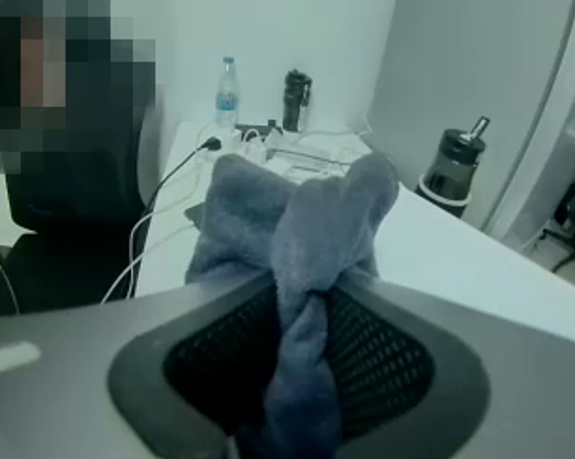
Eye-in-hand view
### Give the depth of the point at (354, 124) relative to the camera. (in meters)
0.966 meters from the camera.

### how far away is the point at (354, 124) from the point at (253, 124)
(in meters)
Just about 0.375 meters.

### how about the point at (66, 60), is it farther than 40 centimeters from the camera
Yep.

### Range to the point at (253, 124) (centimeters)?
Its depth is about 90.2 centimeters.

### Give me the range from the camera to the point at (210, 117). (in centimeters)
Depth: 86.1 centimeters.

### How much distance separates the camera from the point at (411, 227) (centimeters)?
20.8 centimeters, roughly.

